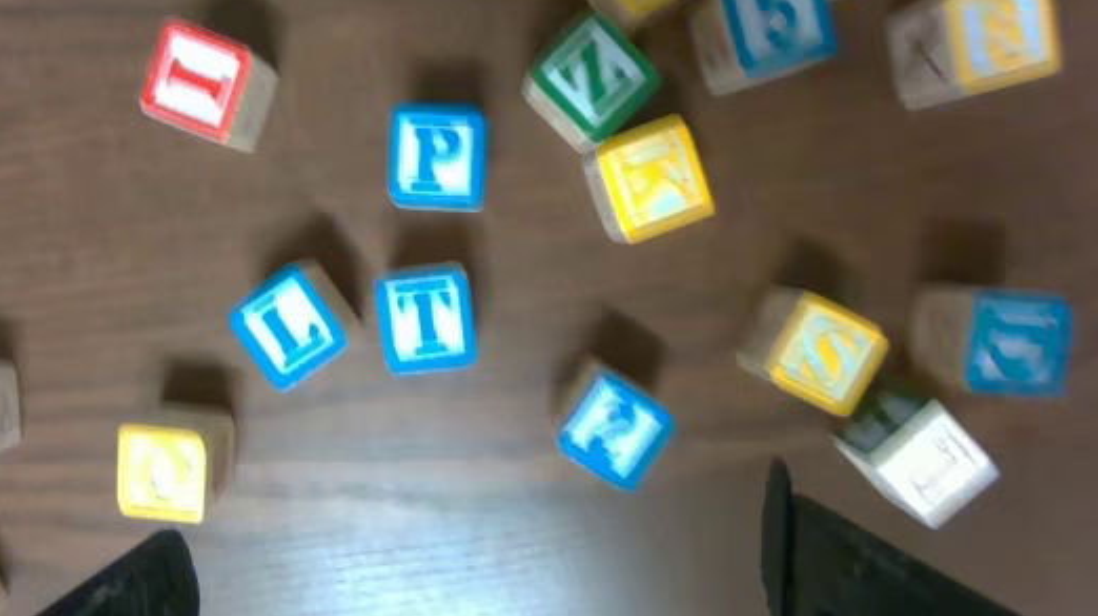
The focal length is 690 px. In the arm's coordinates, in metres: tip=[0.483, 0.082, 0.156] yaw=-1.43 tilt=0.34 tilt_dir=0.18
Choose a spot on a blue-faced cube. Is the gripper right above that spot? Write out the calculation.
Blue-faced cube: pixel (428, 318)
Spot straight below the gripper: (469, 373)
Offset right in the image ~ -0.013 m
Offset up in the image ~ 0.023 m
Image right, in the arm's axes = (cos(yaw), sin(yaw)) = (cos(-1.43), sin(-1.43)) = (0.140, -0.990)
Image up, in the arm's axes = (-sin(yaw), cos(yaw)) = (0.990, 0.140)
Move = offset right * image right + offset up * image up = -0.013 * (0.140, -0.990) + 0.023 * (0.990, 0.140) = (0.021, 0.016) m
New position = tip + move = (0.483, 0.082) + (0.021, 0.016) = (0.504, 0.098) m
Length of the move = sqrt(0.021**2 + 0.016**2) = 0.026 m
Lined up (within 0.02 m)? 0.026 >= 0.02, so no
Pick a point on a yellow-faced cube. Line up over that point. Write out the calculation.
Yellow-faced cube: pixel (815, 345)
Spot straight below the gripper: (469, 373)
Offset right in the image ~ 0.114 m
Offset up in the image ~ 0.015 m
Image right, in the arm's axes = (cos(yaw), sin(yaw)) = (cos(-1.43), sin(-1.43)) = (0.140, -0.990)
Image up, in the arm's axes = (-sin(yaw), cos(yaw)) = (0.990, 0.140)
Move = offset right * image right + offset up * image up = 0.114 * (0.140, -0.990) + 0.015 * (0.990, 0.140) = (0.031, -0.111) m
New position = tip + move = (0.483, 0.082) + (0.031, -0.111) = (0.514, -0.029) m
Length of the move = sqrt(0.031**2 + (-0.111)**2) = 0.115 m
Lined up before the move (within 0.02 m)? 0.115 >= 0.02, so no
